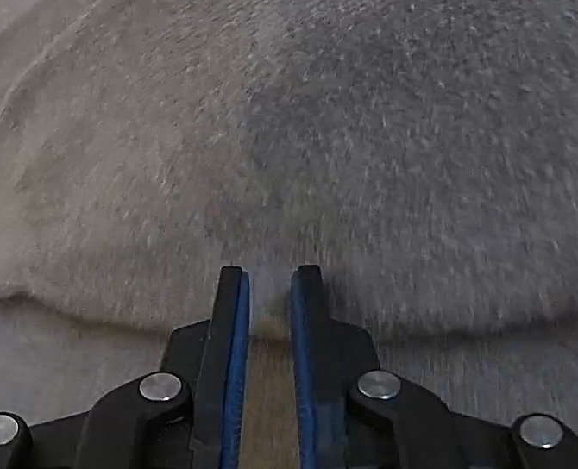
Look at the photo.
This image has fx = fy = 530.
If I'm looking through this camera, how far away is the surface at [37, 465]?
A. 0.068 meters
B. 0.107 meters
A
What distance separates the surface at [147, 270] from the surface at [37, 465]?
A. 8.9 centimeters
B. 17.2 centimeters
A
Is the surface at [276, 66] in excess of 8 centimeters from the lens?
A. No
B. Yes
B
